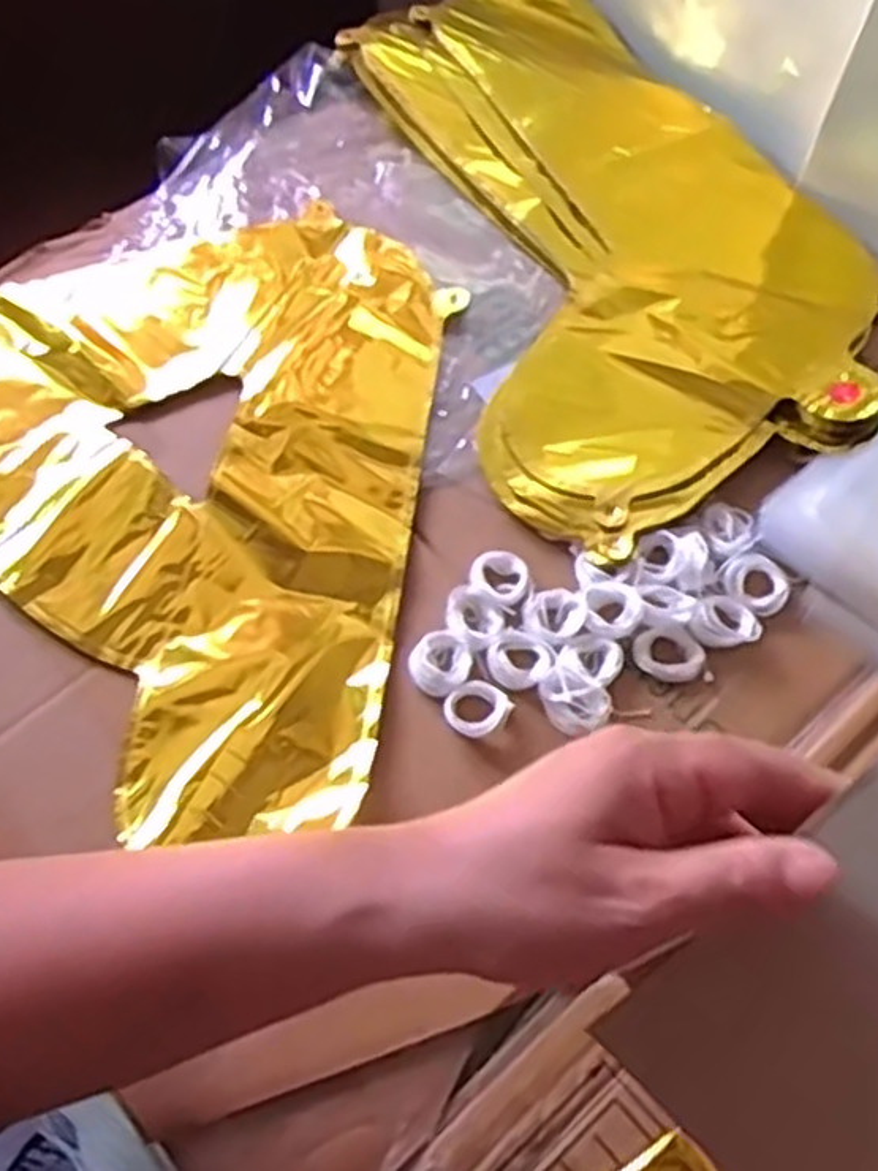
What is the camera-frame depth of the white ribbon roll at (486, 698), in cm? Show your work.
Edges: (449, 727), (503, 691)
Physical size parallel to the image plane ≈ 2.8 cm
Apparent size = √((503 − 449)² + (727 − 691)²) = 65 px
Focal length ≈ 1040 px
Depth = focal length × physical size / apparent size = 1040 × 2.8 / 65 = 44.8 cm
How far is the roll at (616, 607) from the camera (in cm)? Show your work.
Edges: (586, 610), (644, 610)
Physical size parallel to the image plane ≈ 2.6 cm
Apparent size = 644 − 586 = 58 px
Depth = focal length × physical size / apparent size = 1040 × 2.6 / 58 = 46.6 cm
